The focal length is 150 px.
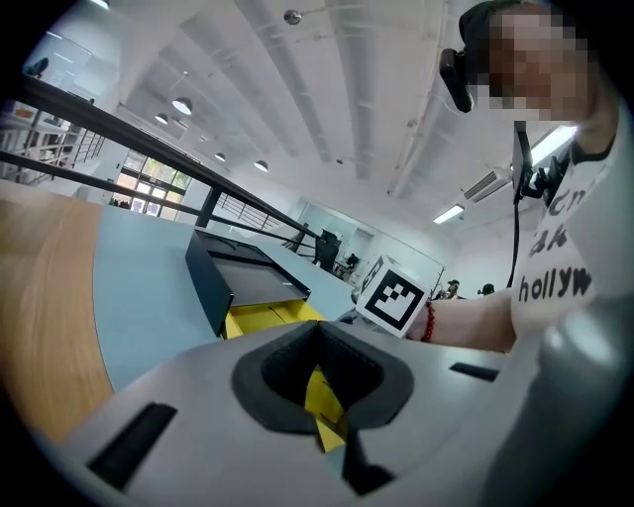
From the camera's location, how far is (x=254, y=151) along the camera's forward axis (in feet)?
17.185

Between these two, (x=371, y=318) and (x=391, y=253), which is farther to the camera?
(x=391, y=253)

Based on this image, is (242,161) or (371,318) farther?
(242,161)

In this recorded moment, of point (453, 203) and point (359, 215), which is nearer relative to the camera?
point (453, 203)

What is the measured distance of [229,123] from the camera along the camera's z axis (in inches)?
143.07

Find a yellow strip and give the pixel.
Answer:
(324, 402)

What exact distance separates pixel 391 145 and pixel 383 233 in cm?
258.5

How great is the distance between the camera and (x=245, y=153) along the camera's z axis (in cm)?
534.8

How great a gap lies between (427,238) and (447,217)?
1.431m

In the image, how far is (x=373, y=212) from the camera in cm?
461.6

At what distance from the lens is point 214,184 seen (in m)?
0.675

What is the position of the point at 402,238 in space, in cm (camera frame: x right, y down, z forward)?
(273.6, -38.4, 435.5)

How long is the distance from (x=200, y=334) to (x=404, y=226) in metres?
5.215

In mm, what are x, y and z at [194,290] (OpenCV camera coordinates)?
(-233, 78, 236)

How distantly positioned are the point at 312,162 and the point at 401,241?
413.9 cm

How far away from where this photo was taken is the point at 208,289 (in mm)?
209

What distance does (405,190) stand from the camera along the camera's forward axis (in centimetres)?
393.9

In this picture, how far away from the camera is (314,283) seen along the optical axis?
0.708m
